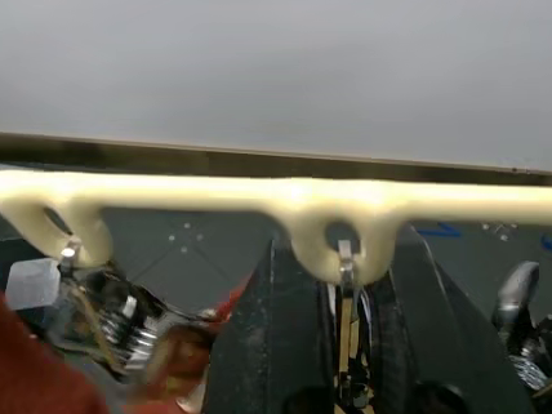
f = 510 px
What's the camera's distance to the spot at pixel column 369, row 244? 7.2 cm
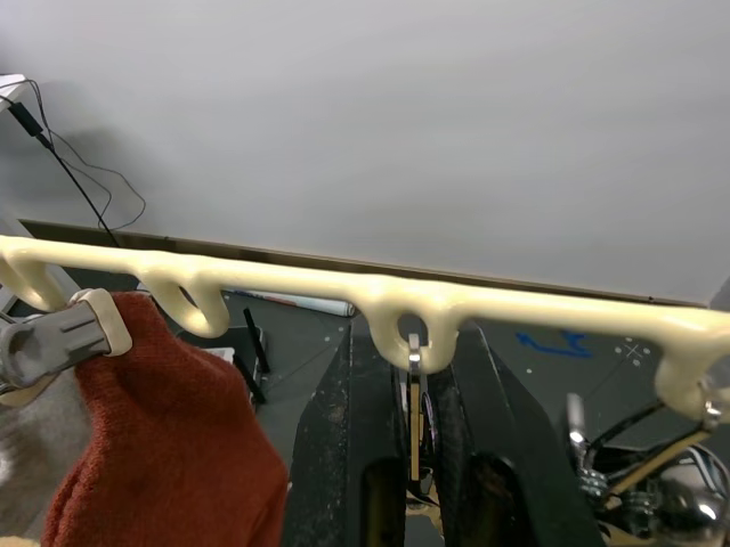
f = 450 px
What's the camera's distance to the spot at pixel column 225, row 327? 8.8 cm
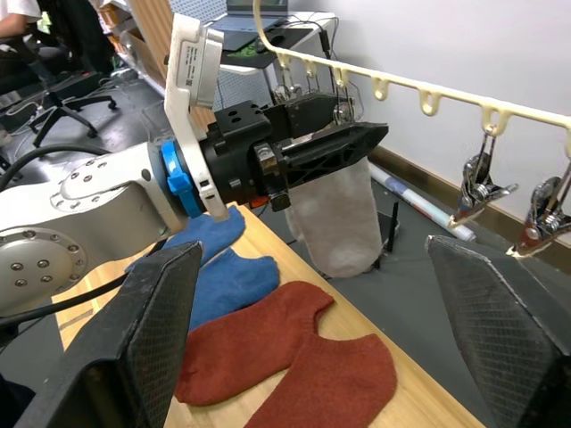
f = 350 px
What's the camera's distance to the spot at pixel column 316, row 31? 112.7 cm
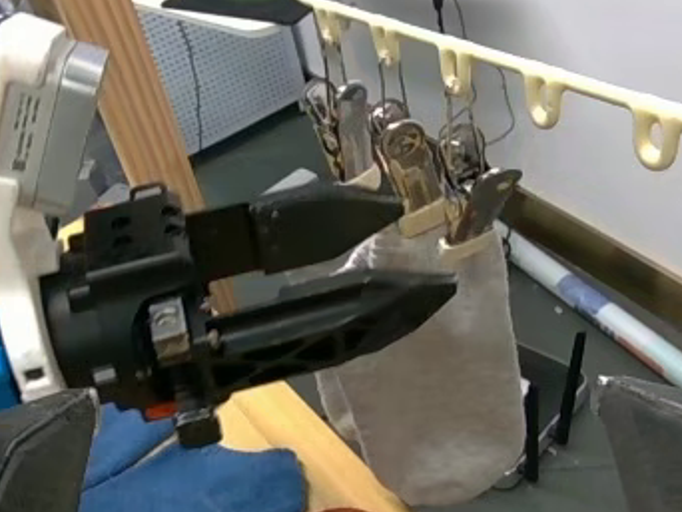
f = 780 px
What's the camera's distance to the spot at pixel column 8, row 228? 20.4 cm
